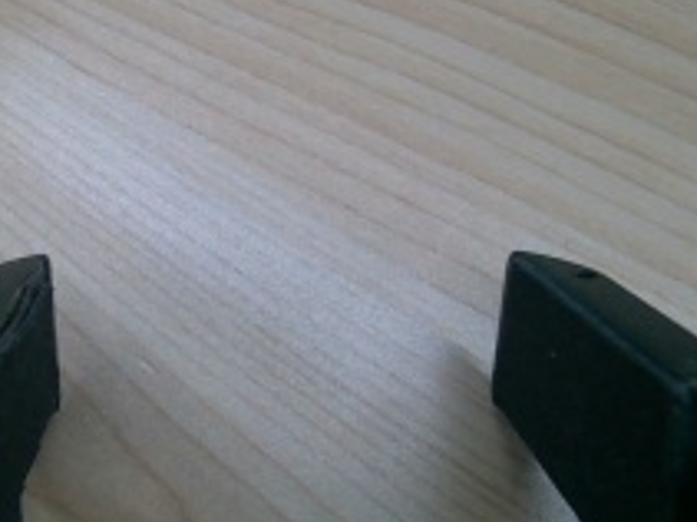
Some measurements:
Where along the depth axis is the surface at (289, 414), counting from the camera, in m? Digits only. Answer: 0.106
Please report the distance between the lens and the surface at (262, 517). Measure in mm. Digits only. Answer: 99
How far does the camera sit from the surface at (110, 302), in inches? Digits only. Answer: 4.3
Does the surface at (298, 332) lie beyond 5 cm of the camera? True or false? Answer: True
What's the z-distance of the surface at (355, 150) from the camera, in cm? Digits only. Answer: 13.2
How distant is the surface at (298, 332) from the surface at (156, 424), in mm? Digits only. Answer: 26
